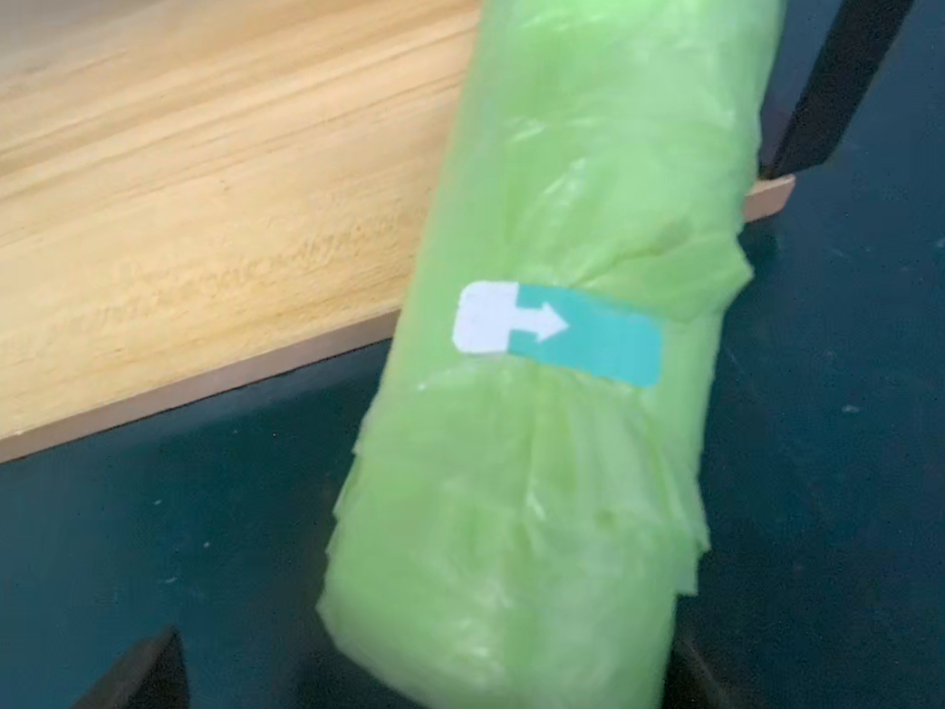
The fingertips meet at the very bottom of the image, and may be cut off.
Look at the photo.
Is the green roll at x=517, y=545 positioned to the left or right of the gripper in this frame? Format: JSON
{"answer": "right"}
